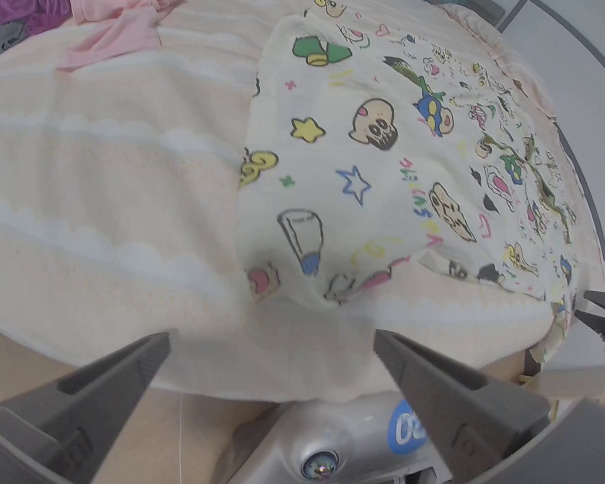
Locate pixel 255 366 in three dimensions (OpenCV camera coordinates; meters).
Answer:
(-0.023, 0.065, 0.107)

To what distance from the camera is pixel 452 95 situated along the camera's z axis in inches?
8.95

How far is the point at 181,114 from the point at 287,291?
0.13m

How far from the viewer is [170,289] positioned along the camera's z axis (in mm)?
98

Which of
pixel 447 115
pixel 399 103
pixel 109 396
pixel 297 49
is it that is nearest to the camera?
pixel 109 396

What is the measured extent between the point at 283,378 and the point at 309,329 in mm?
32

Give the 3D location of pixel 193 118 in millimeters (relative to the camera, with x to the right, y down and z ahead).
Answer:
(-70, -81, 123)

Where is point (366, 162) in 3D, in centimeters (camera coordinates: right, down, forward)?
(4.1, -4.9, 13.5)

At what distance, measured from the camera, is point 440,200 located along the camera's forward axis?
150mm

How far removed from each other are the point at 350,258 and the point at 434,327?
8.5 cm

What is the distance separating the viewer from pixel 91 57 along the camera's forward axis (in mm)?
110

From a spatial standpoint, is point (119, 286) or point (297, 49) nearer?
point (119, 286)

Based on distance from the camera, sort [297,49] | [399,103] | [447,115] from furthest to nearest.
[447,115] → [399,103] → [297,49]

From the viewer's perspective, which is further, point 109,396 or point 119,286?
point 119,286

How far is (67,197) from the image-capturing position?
0.09m

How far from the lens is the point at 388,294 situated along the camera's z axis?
127mm

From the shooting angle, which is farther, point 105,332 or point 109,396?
point 105,332

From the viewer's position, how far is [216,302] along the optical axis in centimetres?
10.3

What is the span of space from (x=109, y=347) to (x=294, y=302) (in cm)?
10.1

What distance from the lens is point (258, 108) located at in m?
0.14

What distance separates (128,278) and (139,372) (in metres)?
0.05

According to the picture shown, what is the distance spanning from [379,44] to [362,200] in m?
0.24

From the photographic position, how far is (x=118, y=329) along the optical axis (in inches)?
3.44
